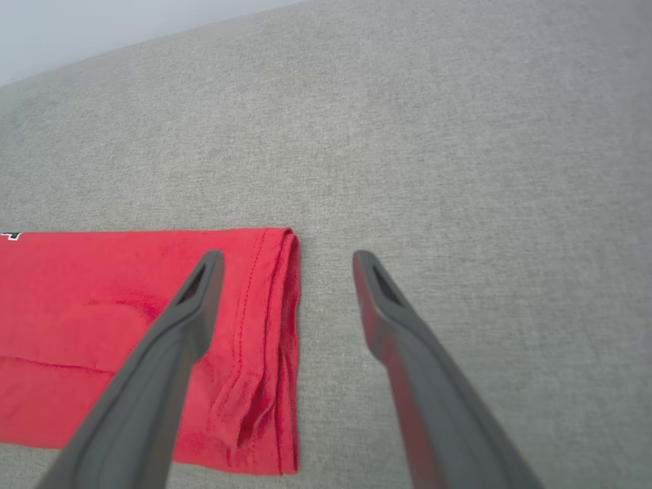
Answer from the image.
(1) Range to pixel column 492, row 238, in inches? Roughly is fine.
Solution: approximately 8in
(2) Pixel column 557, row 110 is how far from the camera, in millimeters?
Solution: approximately 232mm
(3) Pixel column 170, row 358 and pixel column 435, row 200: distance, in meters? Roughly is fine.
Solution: approximately 0.18m
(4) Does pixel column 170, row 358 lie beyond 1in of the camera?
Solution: yes
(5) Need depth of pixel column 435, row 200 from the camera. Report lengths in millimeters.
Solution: approximately 212mm
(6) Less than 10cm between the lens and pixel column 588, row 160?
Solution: no
